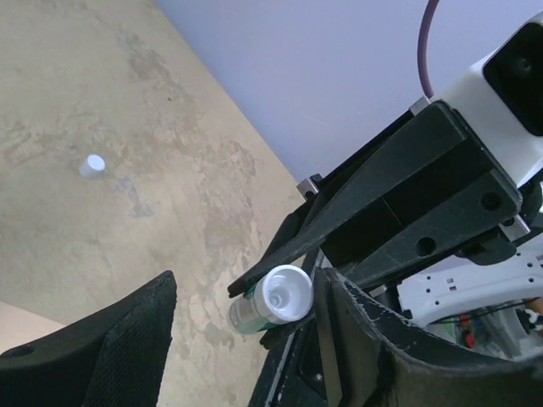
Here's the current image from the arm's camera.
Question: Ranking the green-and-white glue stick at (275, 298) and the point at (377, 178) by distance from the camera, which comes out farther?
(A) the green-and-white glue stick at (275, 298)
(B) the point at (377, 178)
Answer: (B) the point at (377, 178)

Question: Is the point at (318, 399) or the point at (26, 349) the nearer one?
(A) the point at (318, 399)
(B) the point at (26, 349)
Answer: (B) the point at (26, 349)

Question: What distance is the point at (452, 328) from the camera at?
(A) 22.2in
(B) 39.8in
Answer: (B) 39.8in

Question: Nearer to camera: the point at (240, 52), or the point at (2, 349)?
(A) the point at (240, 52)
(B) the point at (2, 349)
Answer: (B) the point at (2, 349)

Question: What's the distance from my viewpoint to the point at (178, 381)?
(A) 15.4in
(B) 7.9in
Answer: (A) 15.4in

